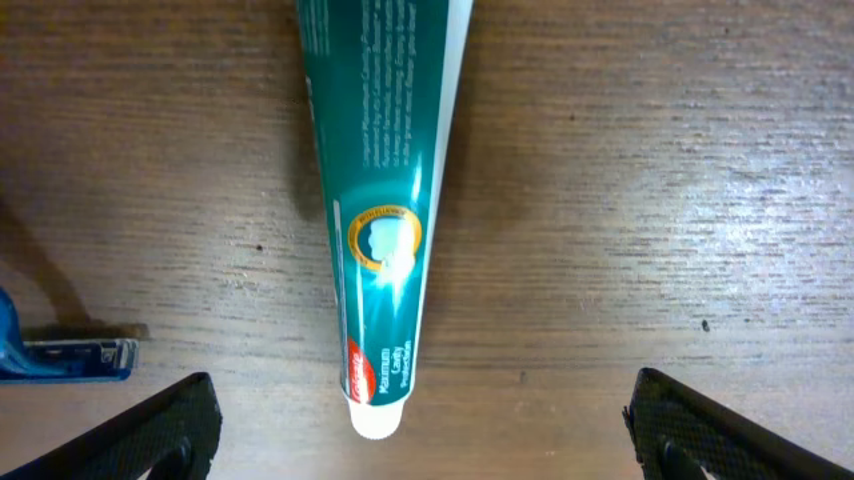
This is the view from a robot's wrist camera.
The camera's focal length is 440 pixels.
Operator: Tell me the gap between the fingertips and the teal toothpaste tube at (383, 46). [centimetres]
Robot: ~7.0 cm.
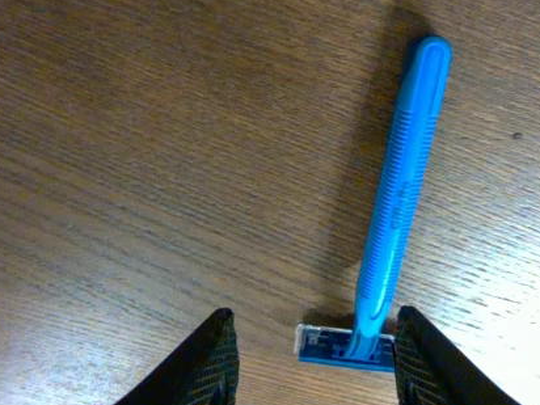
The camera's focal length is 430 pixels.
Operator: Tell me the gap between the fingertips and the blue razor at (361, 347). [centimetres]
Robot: ~6.2 cm.
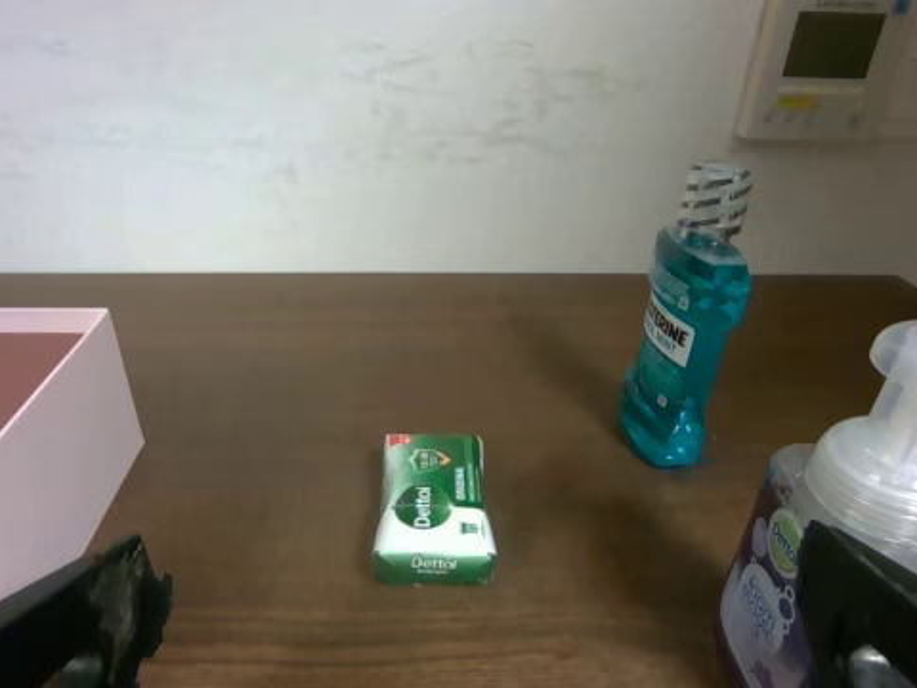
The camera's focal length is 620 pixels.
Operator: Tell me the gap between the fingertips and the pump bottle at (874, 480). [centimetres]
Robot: ~16.6 cm.
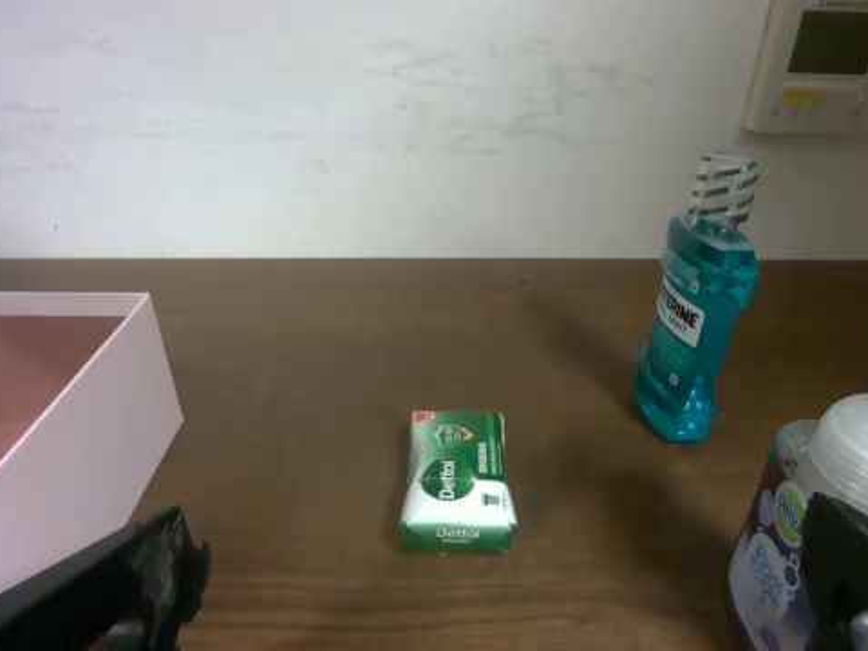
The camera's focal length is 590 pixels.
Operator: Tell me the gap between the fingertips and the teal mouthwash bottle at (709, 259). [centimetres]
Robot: ~27.7 cm.
